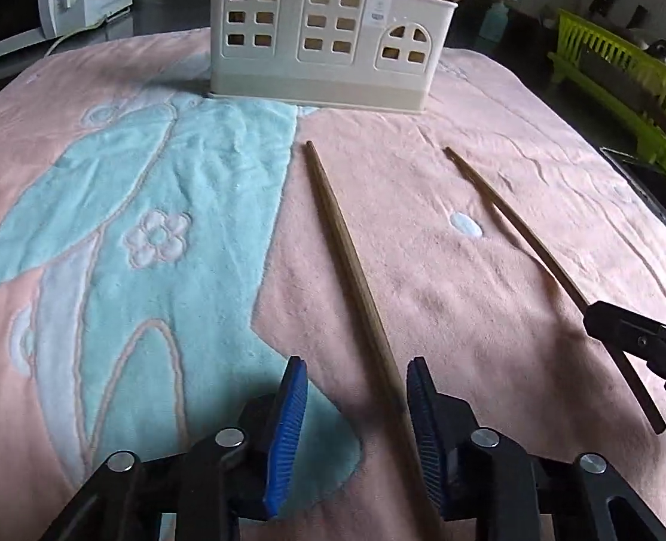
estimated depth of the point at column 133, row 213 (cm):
18.1
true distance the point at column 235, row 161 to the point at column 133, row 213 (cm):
7.2
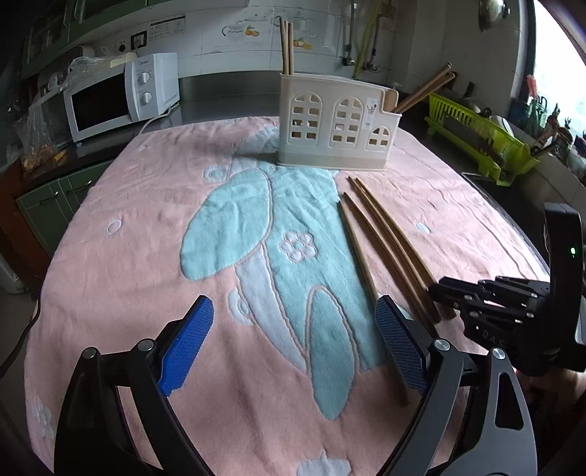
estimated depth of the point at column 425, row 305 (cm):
18.6
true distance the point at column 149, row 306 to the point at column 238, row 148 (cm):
31.7
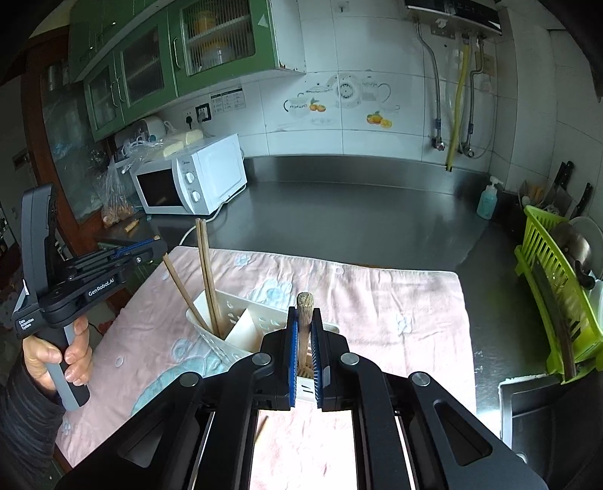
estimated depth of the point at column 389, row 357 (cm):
34.2
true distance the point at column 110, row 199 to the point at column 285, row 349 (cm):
132.4
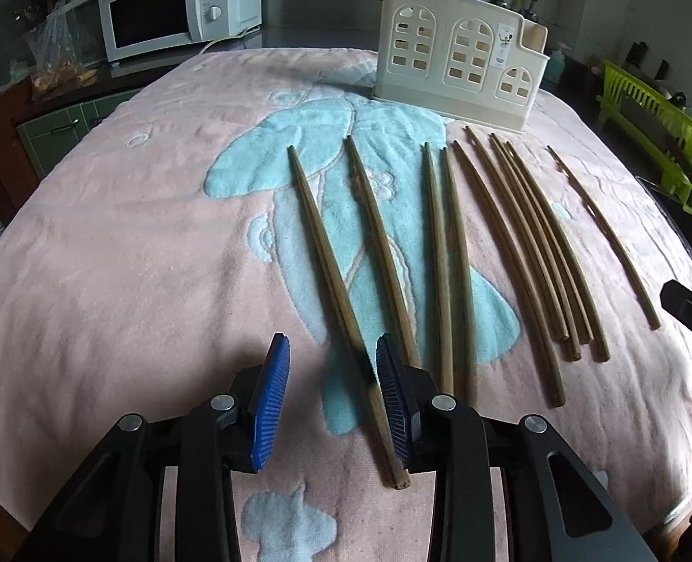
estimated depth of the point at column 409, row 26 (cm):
23.7
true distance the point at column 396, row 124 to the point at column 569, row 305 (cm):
22.3
